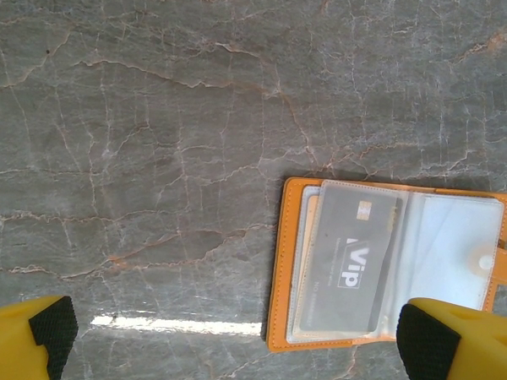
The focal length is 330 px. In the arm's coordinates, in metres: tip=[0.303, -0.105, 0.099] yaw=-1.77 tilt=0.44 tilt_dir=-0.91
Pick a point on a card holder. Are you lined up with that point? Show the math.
Card holder: at (431, 210)
Where the gripper would land: (189, 235)
Gap right in the picture: about 0.149 m
Gap up in the picture: about 0.006 m
Picture right, in the arm's axes = (cos(yaw), sin(yaw)) = (cos(-1.77), sin(-1.77)) = (-0.198, -0.980)
Picture up, in the arm's axes = (-sin(yaw), cos(yaw)) = (0.980, -0.198)
Move = gap right * picture right + gap up * picture up = 0.149 * (-0.198, -0.980) + 0.006 * (0.980, -0.198) = (-0.024, -0.147) m
Goal = tip + move = (0.303, -0.105) + (-0.024, -0.147) = (0.279, -0.252) m
Distance to move = sqrt((-0.024)^2 + (-0.147)^2) = 0.149 m
Lined up (within 0.02 m)? 0.149 >= 0.02, so no
